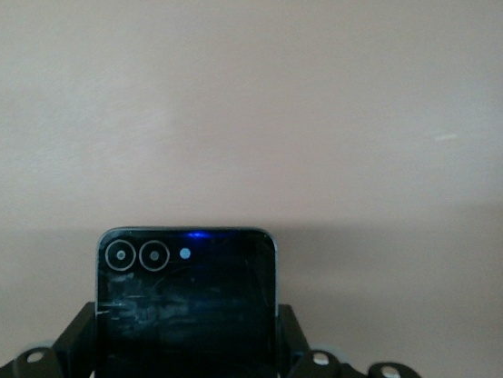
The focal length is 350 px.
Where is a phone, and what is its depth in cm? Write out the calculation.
Location: (187, 306)
Opposite edges: (96, 316), (276, 318)
Span in pixels = sqrt((276 - 96)^2 + (318 - 316)^2) = 180 px
Actual span ≈ 7.5 cm
Distance from the camera = focal length * actual span / span in pixels = 350 * 7.5 / 180 = 14.6 cm
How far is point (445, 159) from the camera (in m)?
0.25
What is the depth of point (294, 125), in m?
0.24
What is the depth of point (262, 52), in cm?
23.8
